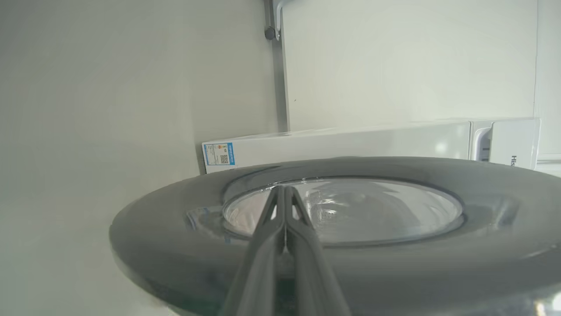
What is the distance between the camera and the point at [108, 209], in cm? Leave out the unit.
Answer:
45.0
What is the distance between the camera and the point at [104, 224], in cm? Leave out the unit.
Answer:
44.1
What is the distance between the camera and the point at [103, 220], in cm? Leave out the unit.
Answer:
44.2
